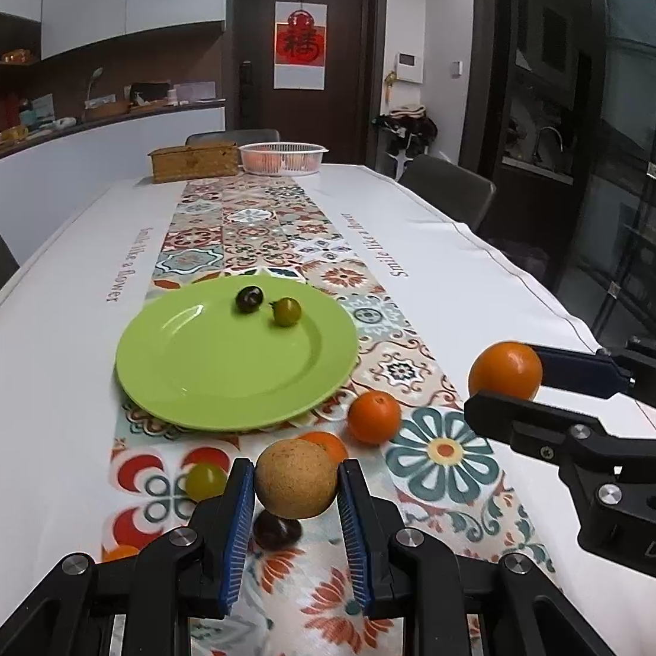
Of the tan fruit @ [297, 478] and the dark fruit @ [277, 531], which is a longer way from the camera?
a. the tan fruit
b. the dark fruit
b. the dark fruit
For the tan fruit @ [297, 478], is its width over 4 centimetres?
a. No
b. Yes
a. No
